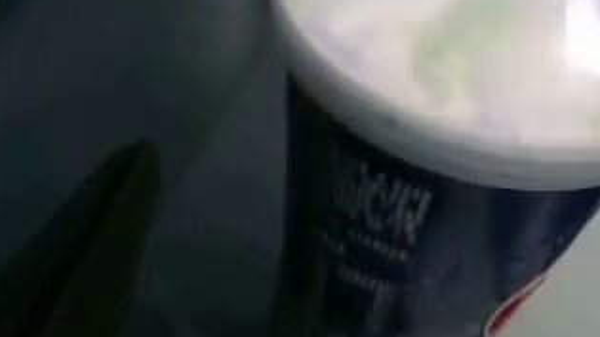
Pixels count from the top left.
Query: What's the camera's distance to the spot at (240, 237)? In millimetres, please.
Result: 304 mm
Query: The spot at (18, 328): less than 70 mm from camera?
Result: no
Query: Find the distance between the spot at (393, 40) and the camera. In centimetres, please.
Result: 9.3 cm
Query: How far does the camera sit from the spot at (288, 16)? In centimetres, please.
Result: 9.4 cm
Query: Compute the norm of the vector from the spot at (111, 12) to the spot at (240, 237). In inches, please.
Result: 7.5 in
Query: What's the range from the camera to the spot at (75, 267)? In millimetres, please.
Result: 94 mm
